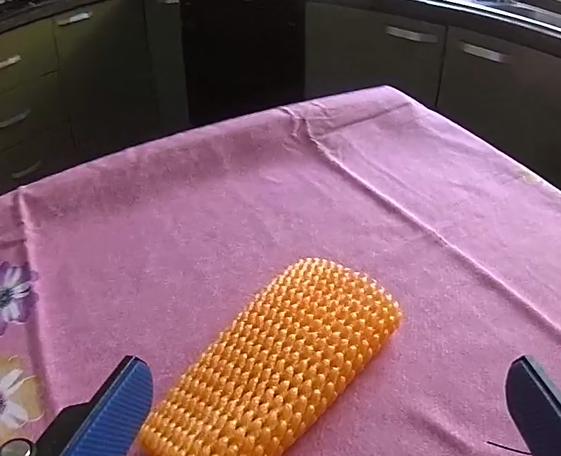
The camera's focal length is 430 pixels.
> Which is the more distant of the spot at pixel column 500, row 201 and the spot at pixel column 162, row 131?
the spot at pixel column 162, row 131
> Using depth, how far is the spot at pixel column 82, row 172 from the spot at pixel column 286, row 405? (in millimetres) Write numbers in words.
two hundred sixty-five millimetres
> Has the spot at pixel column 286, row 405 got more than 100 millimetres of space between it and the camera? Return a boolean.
true
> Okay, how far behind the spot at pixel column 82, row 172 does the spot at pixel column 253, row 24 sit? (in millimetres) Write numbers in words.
eight hundred fifty-two millimetres
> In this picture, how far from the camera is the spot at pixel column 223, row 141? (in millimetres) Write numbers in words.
three hundred seventy-nine millimetres
